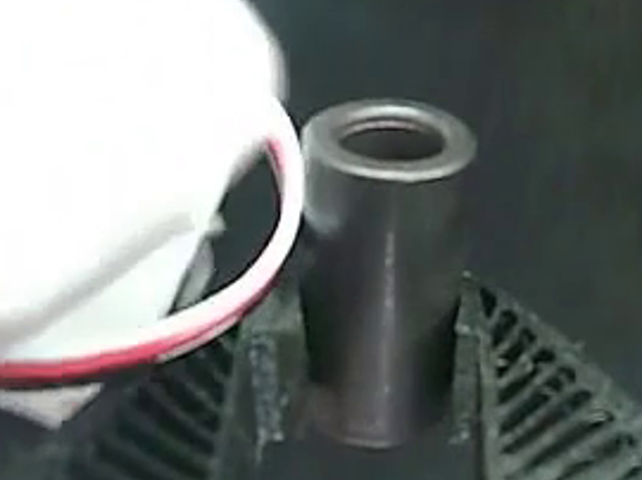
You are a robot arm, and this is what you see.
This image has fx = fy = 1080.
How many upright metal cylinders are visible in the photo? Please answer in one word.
One

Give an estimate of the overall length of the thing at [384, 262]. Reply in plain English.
It measures roughly 4.2 cm.

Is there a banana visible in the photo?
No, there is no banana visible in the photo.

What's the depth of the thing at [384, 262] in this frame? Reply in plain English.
I'd estimate 11.9 cm.

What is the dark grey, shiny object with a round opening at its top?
A hollow metal cylinder

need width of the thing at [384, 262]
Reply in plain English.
1.9 cm, roughly.

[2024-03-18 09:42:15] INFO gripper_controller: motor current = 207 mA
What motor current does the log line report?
207 mA

